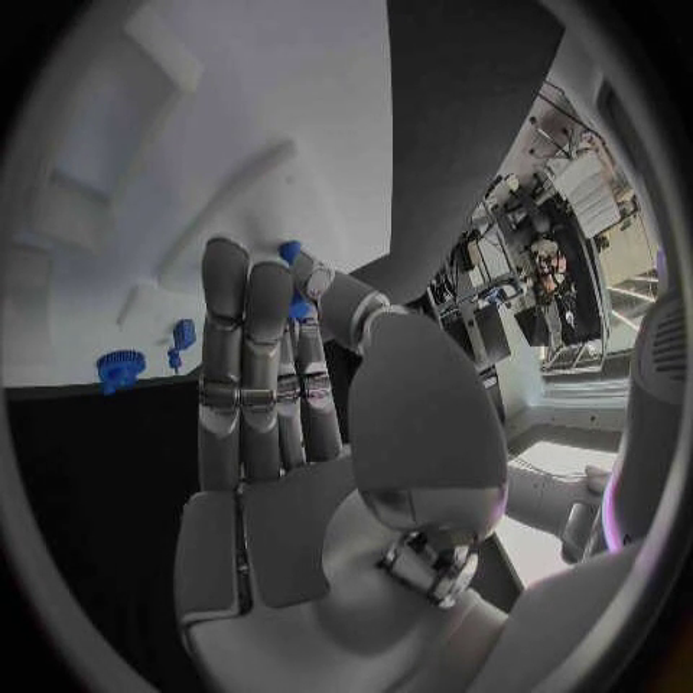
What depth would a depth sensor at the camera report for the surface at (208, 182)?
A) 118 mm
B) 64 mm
B)

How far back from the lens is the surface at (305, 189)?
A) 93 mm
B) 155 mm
A)

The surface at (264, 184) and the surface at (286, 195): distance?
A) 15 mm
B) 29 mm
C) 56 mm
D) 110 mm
A)

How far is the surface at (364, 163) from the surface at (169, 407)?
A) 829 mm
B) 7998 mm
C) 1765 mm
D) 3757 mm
A)

